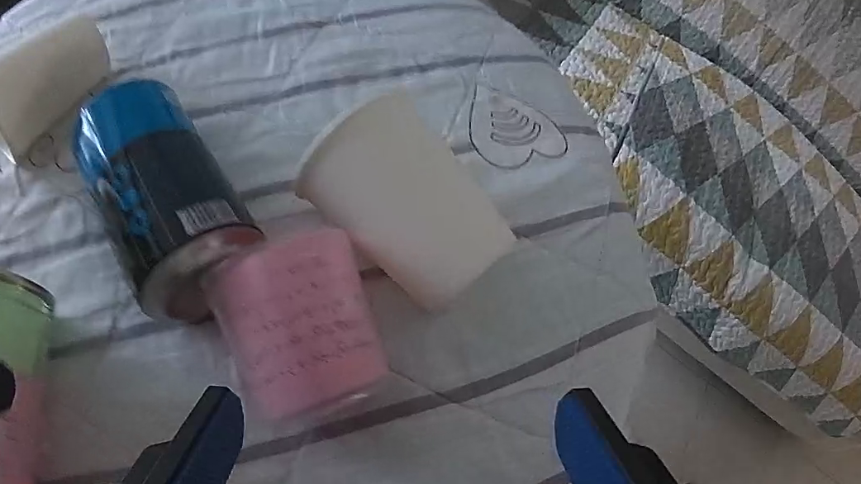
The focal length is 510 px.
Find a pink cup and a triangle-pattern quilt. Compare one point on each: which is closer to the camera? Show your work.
Pink cup: at (299, 328), depth ~ 18.6 cm
Triangle-pattern quilt: at (778, 72), depth ~ 83.6 cm
Compare the depths: 18.6 < 83.6
Closer: pink cup
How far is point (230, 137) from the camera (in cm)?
27.7
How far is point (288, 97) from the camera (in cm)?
29.3
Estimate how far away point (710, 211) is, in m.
0.73
